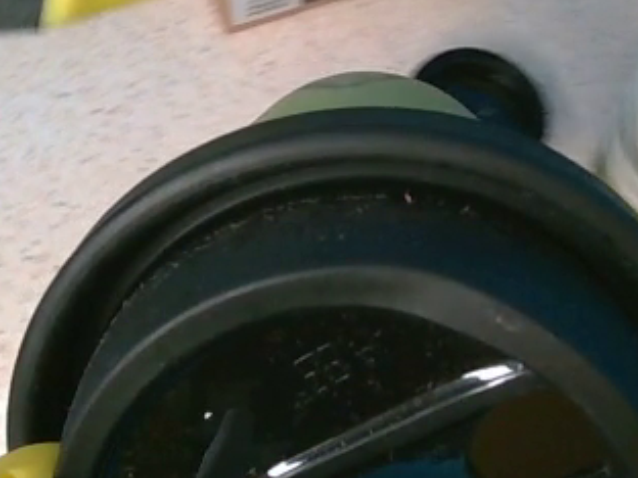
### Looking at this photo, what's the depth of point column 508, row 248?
The depth is 0.081 m.

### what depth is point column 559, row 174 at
Around 0.085 m.

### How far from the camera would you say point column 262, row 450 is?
Estimated at 0.084 m.

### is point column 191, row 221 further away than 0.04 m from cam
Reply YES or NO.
YES

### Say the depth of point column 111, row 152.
I'd say 0.528 m.

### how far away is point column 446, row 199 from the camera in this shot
It's 0.087 m away.

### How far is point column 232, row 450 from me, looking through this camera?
0.084 m.

